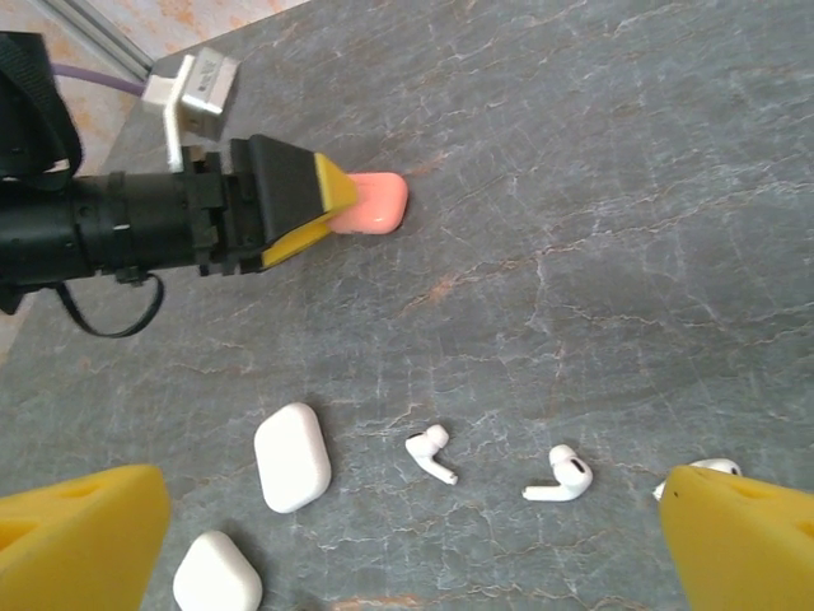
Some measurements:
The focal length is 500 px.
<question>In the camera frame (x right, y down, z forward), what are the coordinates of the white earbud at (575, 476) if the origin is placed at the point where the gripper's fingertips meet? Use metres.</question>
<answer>(0.071, 0.042, 0.124)</answer>
